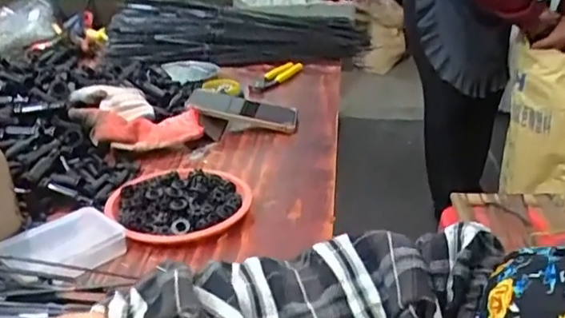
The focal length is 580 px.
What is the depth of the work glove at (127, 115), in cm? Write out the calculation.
Edge pixels: (68, 110), (204, 130)
True size ~ 18.8 cm
Apparent size = sqrt((204 - 68)**2 + (130 - 110)**2) = 137 px
Depth = focal length * true size / apparent size = 580 * 18.8 / 137 = 79.6 cm
